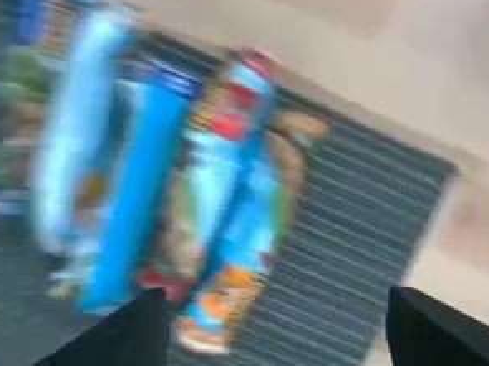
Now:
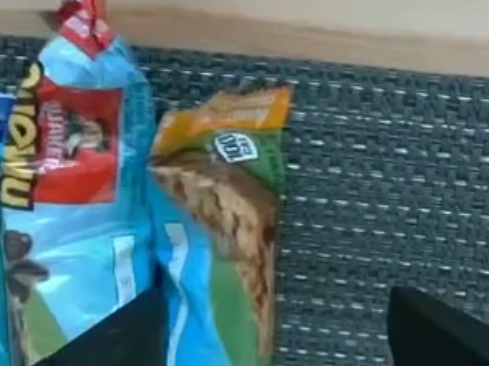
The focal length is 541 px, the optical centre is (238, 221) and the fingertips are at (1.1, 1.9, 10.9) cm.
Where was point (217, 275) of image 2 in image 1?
[275, 189]
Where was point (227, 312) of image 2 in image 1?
[275, 207]
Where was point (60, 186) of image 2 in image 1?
[223, 128]
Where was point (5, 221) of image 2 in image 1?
[191, 134]
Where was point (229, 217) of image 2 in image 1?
[291, 165]
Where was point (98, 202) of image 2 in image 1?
[236, 141]
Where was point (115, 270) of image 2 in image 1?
[228, 176]
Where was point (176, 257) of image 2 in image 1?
[255, 177]
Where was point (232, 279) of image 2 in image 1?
[282, 193]
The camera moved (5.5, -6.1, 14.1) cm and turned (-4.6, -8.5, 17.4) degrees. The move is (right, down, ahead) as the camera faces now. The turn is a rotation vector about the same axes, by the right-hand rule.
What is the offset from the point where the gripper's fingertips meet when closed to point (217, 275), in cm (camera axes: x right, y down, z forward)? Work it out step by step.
In image 1: (275, 189)
Lens distortion: small
Without the rotation = (275, 189) rotated by (4.6, 8.5, -17.4) degrees = (338, 122)
Disparity in y = 122 - 275 = -153 px
Pixels from centre = 122 - 221 = -99 px
Depth = (focal length * move down - pixels from centre * move ahead) / disparity = (541 * (-6.1) - (-99) * 14.1) / (-153) = (-3300.1 - (-1395.9)) / (-153) = -1904.2 / (-153) = 12.4 cm
Right of the camera = (x - centre x) * depth / focal length = (217 - 238) * 12.4 / 541 = -0.5 cm
Down from the camera = (y - centre y) * depth / focal length = (275 - 221) * 12.4 / 541 = 1.2 cm
From the fingertips = (right, down, depth) - fingertips = (-0.5, 1.2, 12.4) - (1.1, 1.9, 10.9) = (-1.6, -0.7, 1.5) cm
Between the fingers? no
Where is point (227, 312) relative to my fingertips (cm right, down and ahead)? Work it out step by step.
In image 1: (275, 207)
Lens distortion: small
Without the rotation = (275, 207) rotated by (4.6, 8.5, -17.4) degrees = (344, 140)
Disparity in y = 140 - 312 = -172 px
Pixels from centre = 140 - 221 = -81 px
Depth = (focal length * move down - pixels from centre * move ahead) / disparity = (541 * (-6.1) - (-81) * 14.1) / (-172) = (-3300.1 - (-1142.1)) / (-172) = -2158 / (-172) = 12.5 cm
Right of the camera = (x - centre x) * depth / focal length = (227 - 238) * 12.5 / 541 = -0.3 cm
Down from the camera = (y - centre y) * depth / focal length = (312 - 221) * 12.5 / 541 = 2.1 cm
From the fingertips = (right, down, depth) - fingertips = (-0.3, 2.1, 12.5) - (1.1, 1.9, 10.9) = (-1.4, 0.2, 1.6) cm
Between the fingers? maybe
